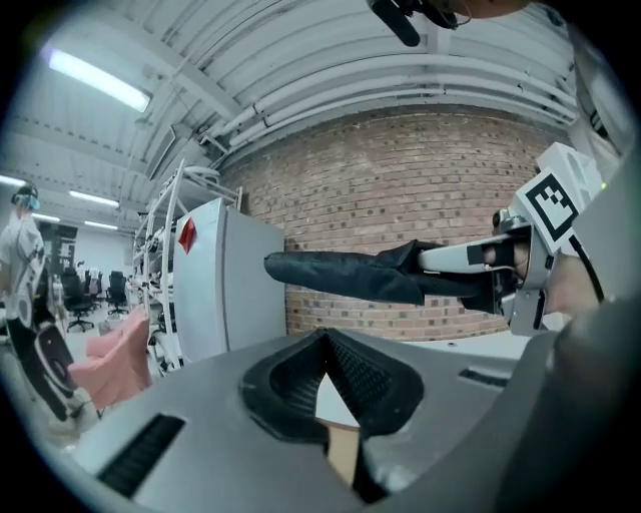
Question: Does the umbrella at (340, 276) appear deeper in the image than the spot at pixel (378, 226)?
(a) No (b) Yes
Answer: a

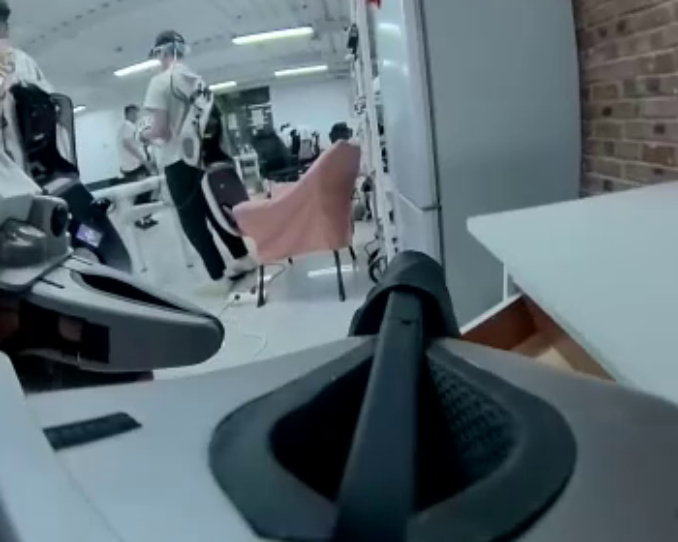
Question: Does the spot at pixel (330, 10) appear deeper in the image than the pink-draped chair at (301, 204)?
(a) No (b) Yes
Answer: b

